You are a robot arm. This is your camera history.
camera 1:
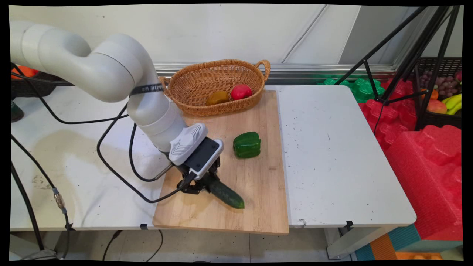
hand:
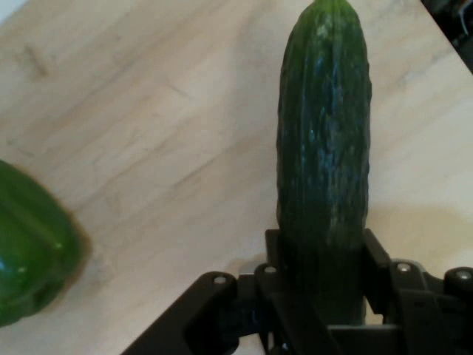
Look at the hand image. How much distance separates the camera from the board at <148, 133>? 246 mm.
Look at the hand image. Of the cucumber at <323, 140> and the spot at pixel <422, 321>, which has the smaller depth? The spot at pixel <422, 321>.
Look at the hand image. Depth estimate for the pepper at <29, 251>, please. 217 mm.
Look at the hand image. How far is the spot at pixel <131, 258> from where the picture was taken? 250 mm.
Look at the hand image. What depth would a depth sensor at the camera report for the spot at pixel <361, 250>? 163 mm.
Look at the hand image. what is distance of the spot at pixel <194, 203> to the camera 241 mm.
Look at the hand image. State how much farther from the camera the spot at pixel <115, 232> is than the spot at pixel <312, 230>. 93 mm.
